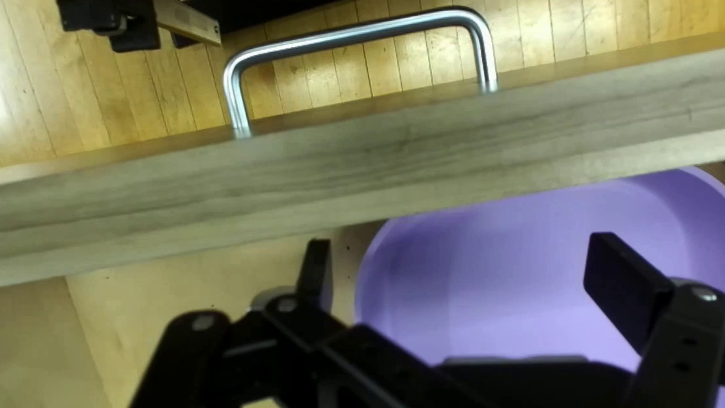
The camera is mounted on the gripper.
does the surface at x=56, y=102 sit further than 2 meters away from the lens No.
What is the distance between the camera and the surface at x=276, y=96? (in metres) Around 0.992 meters.
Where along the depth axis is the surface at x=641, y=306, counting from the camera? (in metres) Around 0.128 meters.
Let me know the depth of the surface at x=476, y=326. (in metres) Around 0.248 meters.
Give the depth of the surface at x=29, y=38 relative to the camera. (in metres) Around 0.958 meters.
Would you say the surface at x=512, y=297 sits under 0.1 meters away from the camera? No.
